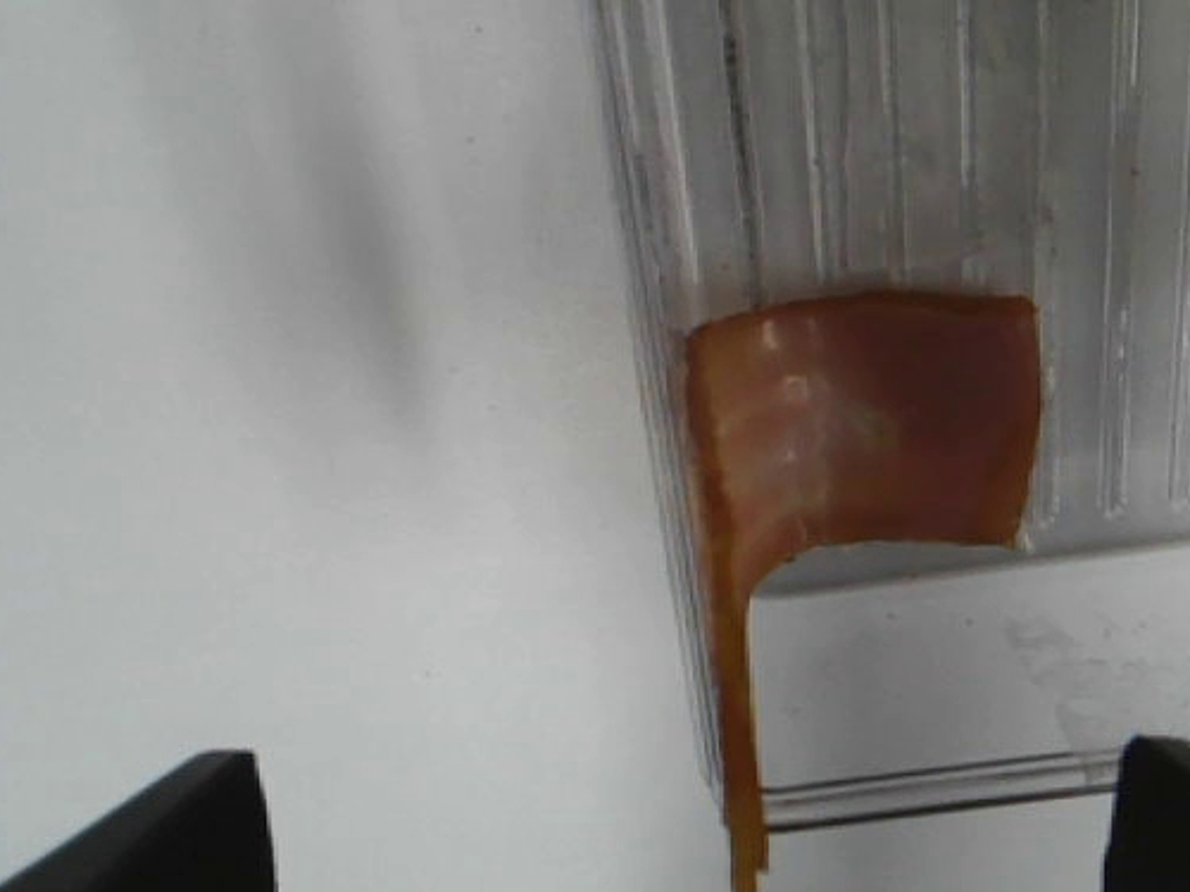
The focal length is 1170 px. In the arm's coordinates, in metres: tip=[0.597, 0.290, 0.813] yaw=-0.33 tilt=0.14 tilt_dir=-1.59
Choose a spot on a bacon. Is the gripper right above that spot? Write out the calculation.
Bacon: at (865, 417)
Where the gripper would land: (661, 473)
Error right in the picture ≈ 0.031 m
Error up in the picture ≈ 0.014 m
Picture right, in the arm's axes = (cos(yaw), sin(yaw)) = (cos(-0.33), sin(-0.33)) = (0.946, -0.324)
Picture up, in the arm's axes = (-sin(yaw), cos(yaw)) = (0.324, 0.946)
Move = error right × picture right + error up × picture up = 0.031 × (0.946, -0.324) + 0.014 × (0.324, 0.946) = (0.034, 0.003) m
Target = tip + move = (0.597, 0.290) + (0.034, 0.003) = (0.631, 0.293) m
Length of the move = √(0.034² + 0.003²) = 0.034 m
Lined up (within 0.02 m)? 0.034 ≥ 0.02, so no
